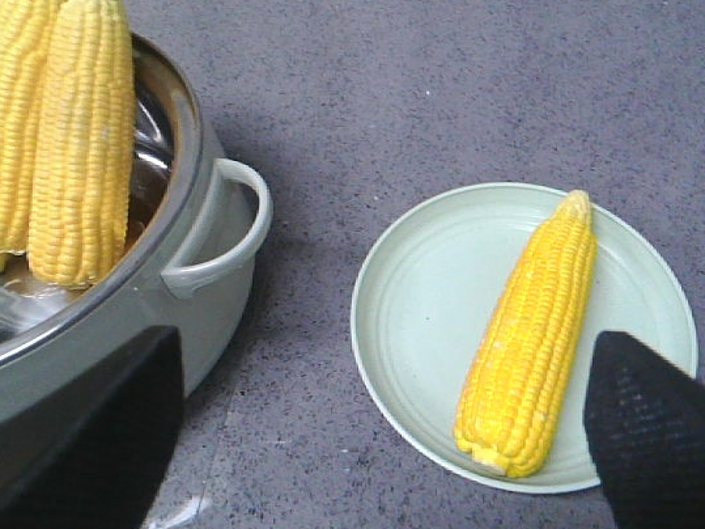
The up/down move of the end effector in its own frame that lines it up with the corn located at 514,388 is 13.1 cm down.
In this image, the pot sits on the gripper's left.
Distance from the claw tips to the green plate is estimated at 29.7 cm.
